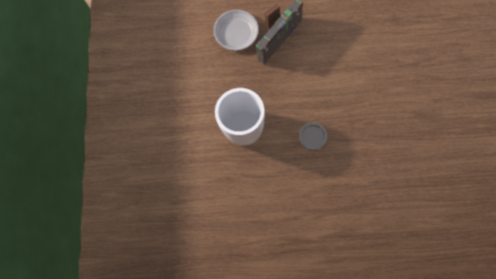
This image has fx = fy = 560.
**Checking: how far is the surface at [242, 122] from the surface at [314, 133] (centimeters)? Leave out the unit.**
13.9

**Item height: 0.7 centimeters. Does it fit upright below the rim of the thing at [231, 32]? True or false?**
True.

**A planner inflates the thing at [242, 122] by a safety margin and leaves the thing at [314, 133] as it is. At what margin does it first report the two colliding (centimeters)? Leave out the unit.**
6.9

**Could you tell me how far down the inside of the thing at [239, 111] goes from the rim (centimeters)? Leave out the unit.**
9.2

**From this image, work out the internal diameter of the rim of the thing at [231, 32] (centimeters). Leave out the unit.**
8.4

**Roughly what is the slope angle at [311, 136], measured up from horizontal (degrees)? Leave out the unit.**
0

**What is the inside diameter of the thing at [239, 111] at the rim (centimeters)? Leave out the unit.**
7.6

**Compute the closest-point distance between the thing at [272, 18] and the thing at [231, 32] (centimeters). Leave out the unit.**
1.5

